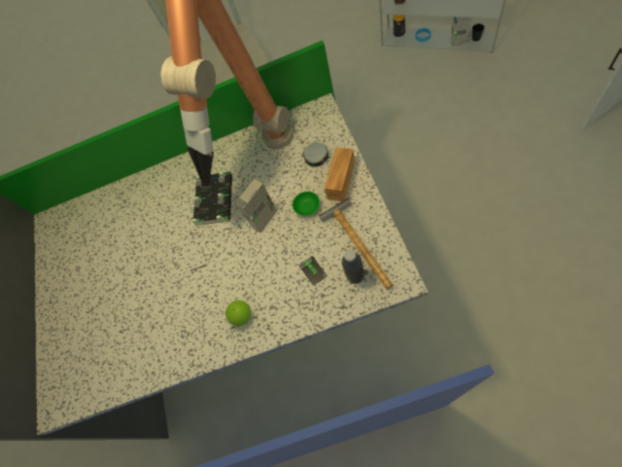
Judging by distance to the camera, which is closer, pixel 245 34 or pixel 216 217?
pixel 216 217

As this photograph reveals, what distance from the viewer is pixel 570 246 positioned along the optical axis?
2074 millimetres

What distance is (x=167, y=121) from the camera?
1.472 m

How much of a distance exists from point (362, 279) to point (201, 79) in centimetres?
70.9

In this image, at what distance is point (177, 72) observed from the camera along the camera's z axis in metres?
0.961

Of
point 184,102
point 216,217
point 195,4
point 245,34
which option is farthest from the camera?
point 245,34

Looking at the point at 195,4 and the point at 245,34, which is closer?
the point at 195,4

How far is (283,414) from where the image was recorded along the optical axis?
6.508 ft

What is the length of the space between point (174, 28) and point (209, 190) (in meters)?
0.654

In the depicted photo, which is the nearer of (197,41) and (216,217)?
(197,41)

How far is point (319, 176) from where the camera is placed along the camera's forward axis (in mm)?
1474

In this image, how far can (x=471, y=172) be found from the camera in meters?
2.323

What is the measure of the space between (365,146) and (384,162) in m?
0.159

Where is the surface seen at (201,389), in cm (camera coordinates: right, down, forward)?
(-53.9, 76.9, 209.8)

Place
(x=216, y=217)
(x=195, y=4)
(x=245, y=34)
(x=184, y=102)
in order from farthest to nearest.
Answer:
(x=245, y=34) > (x=216, y=217) > (x=184, y=102) > (x=195, y=4)

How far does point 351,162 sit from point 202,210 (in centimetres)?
53.1

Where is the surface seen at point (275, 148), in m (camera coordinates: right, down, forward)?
(-0.128, -0.305, 1.545)

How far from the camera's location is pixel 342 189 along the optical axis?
1.354m

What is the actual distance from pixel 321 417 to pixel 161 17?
2.156 m

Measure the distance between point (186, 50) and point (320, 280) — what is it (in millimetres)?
731

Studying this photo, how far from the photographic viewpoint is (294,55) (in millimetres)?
1421

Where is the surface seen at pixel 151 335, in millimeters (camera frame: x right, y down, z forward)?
(-507, 323, 1343)

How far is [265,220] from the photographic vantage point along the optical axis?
141.1 cm
